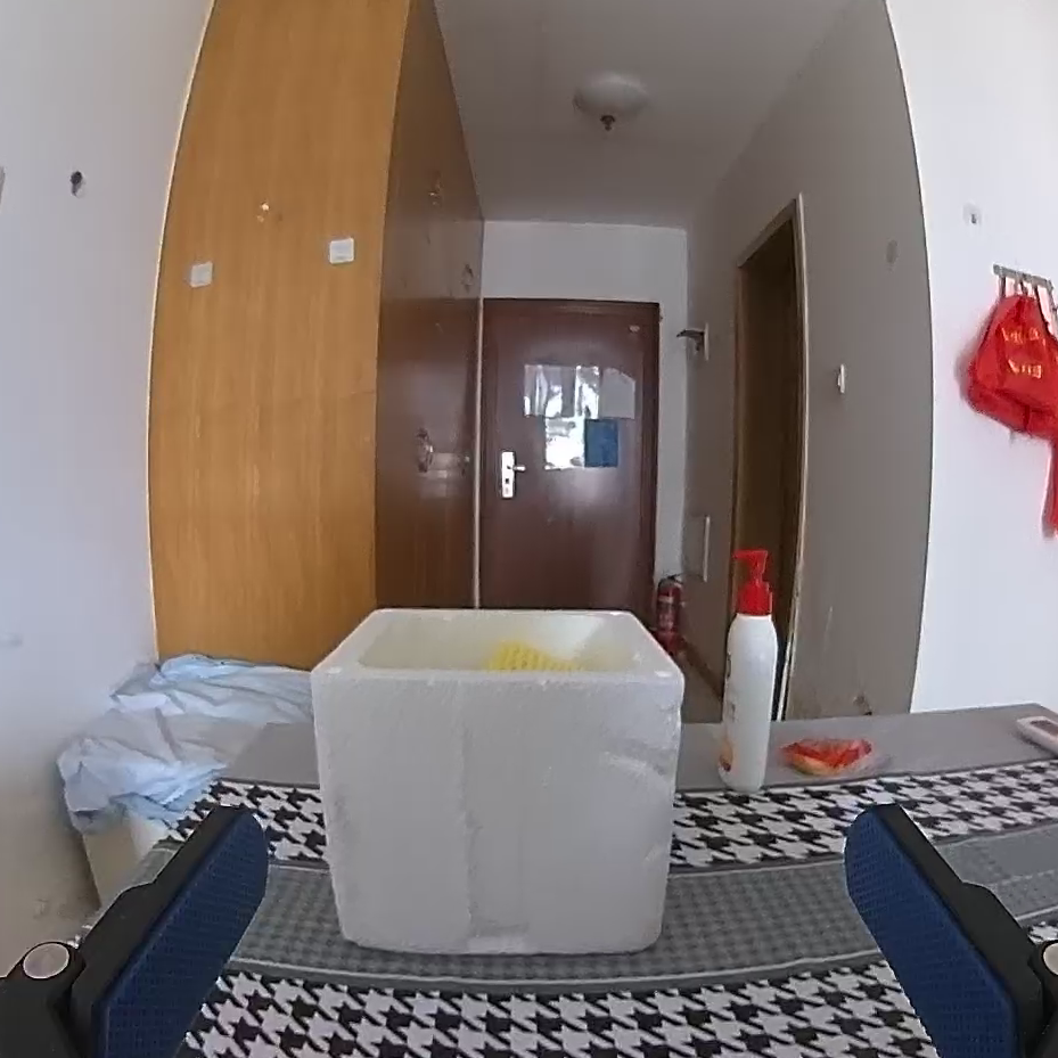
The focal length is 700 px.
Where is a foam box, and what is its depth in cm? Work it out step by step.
Pixel: (501, 812)
Opposite edges: (320, 779), (673, 783)
Span in pixels = sqrt((673 - 320)^2 + (783 - 779)^2) = 353 px
Actual span: about 17.1 cm
Depth = focal length * actual span / span in pixels = 700 * 17.1 / 353 = 33.9 cm
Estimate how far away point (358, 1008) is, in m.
0.295
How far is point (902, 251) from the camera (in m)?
1.428
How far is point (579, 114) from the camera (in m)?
2.377
